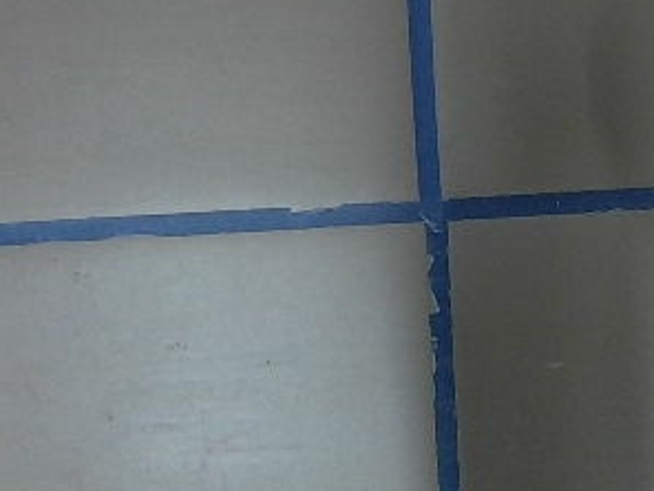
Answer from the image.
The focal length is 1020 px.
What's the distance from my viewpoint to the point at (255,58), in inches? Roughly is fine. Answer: 18 in
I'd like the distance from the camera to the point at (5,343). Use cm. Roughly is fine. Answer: 47 cm
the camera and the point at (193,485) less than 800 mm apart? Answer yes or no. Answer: yes
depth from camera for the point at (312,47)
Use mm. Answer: 442 mm
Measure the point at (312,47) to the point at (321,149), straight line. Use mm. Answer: 44 mm
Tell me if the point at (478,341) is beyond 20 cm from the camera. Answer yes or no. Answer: yes
